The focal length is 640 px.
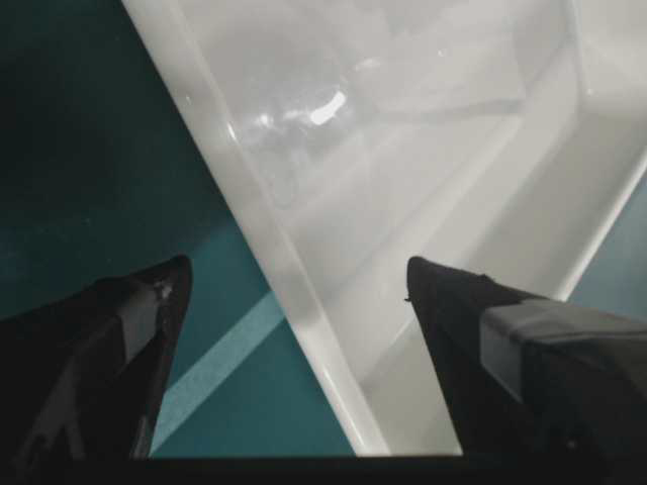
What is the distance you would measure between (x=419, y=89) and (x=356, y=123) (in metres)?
0.038

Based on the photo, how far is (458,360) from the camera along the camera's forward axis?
137 millimetres

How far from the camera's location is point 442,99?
26.0 centimetres

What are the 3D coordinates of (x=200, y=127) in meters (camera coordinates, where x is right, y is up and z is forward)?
(-0.027, 0.027, 0.154)

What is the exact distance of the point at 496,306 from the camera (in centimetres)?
11.4

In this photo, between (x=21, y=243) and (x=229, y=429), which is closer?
(x=21, y=243)

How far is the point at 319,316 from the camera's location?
7.39 inches

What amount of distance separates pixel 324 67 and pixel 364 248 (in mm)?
68

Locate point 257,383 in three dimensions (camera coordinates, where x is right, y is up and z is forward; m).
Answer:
(-0.018, -0.047, 0.210)

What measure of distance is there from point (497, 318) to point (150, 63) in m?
0.111

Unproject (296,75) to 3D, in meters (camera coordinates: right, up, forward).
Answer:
(-0.005, 0.052, 0.203)

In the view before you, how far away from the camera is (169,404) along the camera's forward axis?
7.36 inches

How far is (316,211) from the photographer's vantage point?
0.720 ft

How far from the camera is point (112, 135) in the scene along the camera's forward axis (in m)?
0.162

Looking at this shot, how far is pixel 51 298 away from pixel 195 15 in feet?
0.274

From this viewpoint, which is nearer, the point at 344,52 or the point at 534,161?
the point at 344,52

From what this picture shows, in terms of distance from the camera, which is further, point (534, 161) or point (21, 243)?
point (534, 161)

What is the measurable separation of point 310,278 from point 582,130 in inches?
8.44

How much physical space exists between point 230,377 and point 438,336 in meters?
0.079

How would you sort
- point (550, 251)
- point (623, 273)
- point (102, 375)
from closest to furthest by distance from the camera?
point (102, 375) < point (550, 251) < point (623, 273)

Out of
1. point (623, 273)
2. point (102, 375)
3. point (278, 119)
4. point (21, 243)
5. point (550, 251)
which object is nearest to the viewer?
point (102, 375)

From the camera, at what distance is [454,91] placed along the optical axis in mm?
266

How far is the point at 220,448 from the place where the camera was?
0.203 m
